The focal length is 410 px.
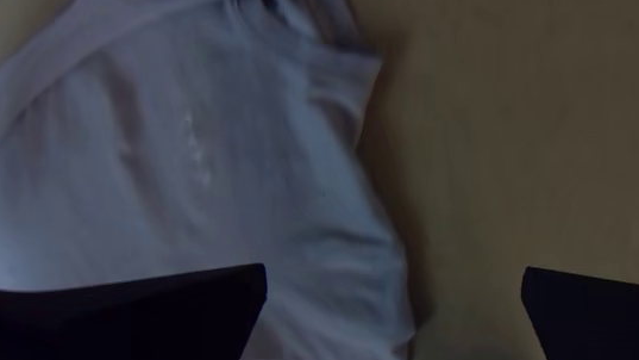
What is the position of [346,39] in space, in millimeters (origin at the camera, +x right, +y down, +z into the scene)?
(17, -97, 274)

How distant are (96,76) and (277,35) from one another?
19.0 cm

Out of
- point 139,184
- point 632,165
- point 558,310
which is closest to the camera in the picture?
point 558,310

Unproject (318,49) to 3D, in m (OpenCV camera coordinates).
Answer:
(-0.003, -0.090, 0.276)

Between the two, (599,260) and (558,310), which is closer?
(558,310)

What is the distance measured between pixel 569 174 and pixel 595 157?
0.076ft

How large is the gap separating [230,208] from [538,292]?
24.6 centimetres

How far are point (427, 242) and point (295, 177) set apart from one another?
3.99 inches

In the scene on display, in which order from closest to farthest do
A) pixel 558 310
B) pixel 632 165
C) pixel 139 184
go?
pixel 558 310 → pixel 632 165 → pixel 139 184

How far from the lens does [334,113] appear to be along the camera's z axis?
0.910 feet

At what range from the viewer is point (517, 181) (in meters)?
0.248

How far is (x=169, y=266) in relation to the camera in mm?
320

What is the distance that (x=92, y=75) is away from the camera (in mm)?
340

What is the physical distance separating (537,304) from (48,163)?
0.437m

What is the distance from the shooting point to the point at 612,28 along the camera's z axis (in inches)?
8.68

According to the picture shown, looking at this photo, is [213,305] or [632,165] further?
[632,165]

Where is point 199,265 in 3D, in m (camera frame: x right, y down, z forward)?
(-0.097, 0.067, 0.311)

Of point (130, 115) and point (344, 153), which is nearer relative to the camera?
point (344, 153)

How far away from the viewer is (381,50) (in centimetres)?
26.9

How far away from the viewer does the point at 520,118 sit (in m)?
0.245

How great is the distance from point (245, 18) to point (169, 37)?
2.83 inches

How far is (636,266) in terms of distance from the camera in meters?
0.224

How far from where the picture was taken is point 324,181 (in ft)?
0.919
